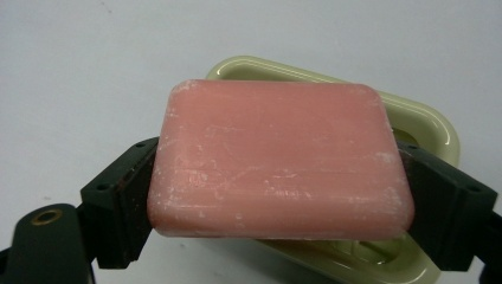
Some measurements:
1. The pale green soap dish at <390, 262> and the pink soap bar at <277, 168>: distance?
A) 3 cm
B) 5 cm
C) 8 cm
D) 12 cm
C
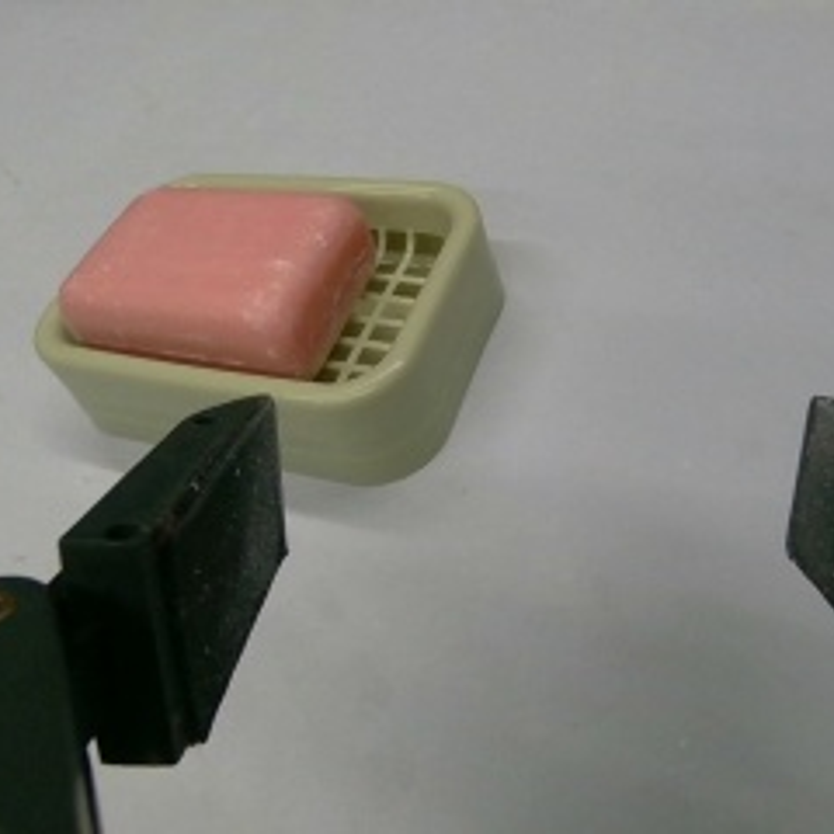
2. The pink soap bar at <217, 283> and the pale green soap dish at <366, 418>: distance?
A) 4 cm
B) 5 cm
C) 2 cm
B
